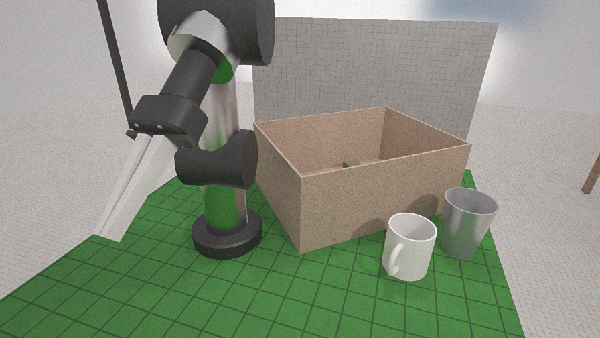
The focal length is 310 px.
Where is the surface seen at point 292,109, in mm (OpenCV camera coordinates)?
(-31, -238, 1259)

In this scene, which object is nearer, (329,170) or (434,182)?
(434,182)

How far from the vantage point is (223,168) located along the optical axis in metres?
0.515

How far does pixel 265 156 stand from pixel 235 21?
1.294 feet

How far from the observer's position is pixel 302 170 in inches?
35.03

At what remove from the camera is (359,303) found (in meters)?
0.510

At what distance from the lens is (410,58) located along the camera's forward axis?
1042 mm

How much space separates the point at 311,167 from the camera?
0.899 m

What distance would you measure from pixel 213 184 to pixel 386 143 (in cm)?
57.5

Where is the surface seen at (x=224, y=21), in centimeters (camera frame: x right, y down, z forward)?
(-8.4, -16.5, 35.0)

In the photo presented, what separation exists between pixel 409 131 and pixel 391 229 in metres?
0.385

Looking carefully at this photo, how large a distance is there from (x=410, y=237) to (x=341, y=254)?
13.8cm

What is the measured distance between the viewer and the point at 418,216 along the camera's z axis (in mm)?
575

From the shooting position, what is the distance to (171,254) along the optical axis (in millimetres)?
604

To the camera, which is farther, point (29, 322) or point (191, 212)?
point (191, 212)

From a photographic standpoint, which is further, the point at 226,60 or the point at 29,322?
the point at 29,322

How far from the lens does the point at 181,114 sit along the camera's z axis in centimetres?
31.1
